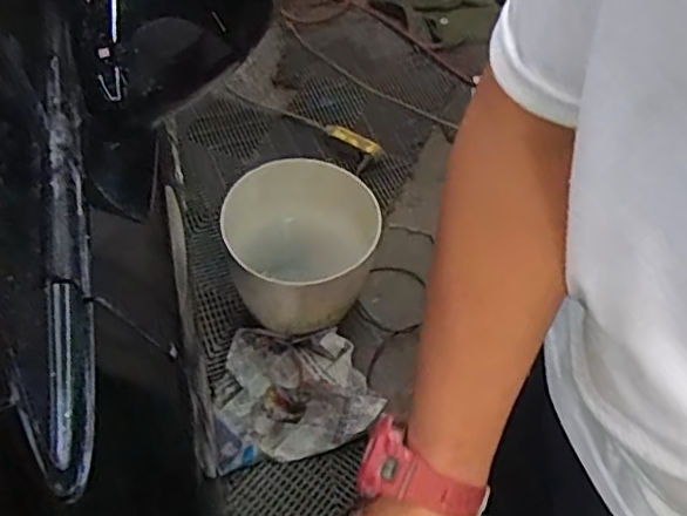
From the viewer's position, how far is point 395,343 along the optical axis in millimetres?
1555

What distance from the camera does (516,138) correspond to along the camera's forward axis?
365 millimetres

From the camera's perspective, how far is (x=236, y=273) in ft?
4.377

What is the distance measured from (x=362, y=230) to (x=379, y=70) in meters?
0.673

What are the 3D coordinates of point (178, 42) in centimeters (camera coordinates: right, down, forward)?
(-12.9, -16.9, 53.8)

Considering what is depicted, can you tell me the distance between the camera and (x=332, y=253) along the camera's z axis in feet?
5.255

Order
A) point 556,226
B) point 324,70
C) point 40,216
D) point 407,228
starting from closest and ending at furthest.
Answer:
1. point 556,226
2. point 40,216
3. point 407,228
4. point 324,70

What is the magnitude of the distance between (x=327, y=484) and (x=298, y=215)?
57.2 centimetres

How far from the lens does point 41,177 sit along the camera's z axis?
1.677 ft

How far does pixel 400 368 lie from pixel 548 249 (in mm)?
1186

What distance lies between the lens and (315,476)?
1.344 meters

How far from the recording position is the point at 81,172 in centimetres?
53.9

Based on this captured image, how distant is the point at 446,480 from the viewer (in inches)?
16.17

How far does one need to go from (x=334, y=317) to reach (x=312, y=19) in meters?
1.238

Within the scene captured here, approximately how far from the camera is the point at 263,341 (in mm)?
1496

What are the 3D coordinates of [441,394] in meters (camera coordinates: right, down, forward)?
(0.057, 0.079, 0.395)

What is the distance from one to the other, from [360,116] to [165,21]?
1438 mm

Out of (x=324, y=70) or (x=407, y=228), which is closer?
(x=407, y=228)

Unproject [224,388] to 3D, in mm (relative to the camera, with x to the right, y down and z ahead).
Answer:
(-249, 273, 1431)

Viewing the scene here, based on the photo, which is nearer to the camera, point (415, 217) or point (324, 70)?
point (415, 217)

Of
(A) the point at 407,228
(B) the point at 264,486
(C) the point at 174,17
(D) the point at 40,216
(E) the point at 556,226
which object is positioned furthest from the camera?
(A) the point at 407,228

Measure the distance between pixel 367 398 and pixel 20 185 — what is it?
1.021 metres

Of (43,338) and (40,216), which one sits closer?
(43,338)
